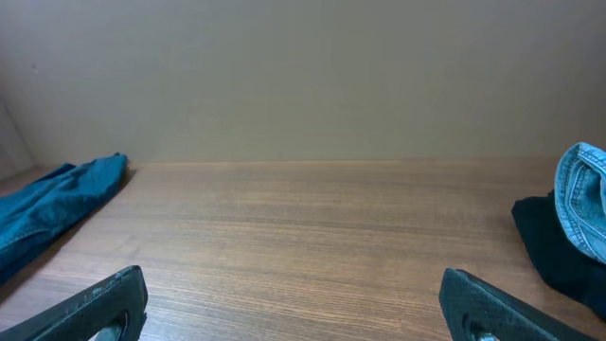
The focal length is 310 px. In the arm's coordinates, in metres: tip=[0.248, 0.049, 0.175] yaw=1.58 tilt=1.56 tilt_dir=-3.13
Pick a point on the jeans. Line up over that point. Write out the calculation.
Jeans: pixel (582, 198)
Where the gripper would land: below the picture
Gap right in the picture ≈ 0.257 m
Gap up in the picture ≈ 0.181 m
Picture right, in the arm's axes = (cos(yaw), sin(yaw)) = (cos(1.58), sin(1.58)) = (-0.009, 1.000)
Picture up, in the arm's axes = (-sin(yaw), cos(yaw)) = (-1.000, -0.009)
Move = gap right · picture right + gap up · picture up = 0.257 · (-0.009, 1.000) + 0.181 · (-1.000, -0.009) = (-0.183, 0.255) m
Target = tip + move = (0.248, 0.049) + (-0.183, 0.255) = (0.065, 0.304) m
Length of the move = √((-0.183)² + 0.255²) = 0.314 m
Lined up already (within 0.02 m)? 0.314 ≥ 0.02, so no
